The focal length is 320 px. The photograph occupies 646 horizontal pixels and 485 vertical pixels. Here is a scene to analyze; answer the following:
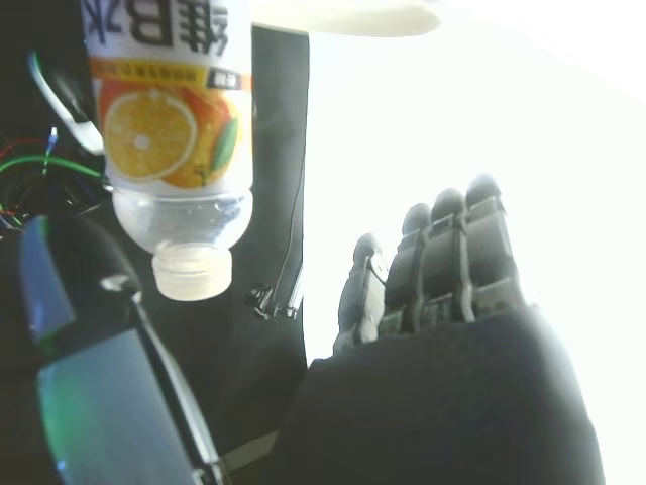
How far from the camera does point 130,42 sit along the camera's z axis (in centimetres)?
10.1
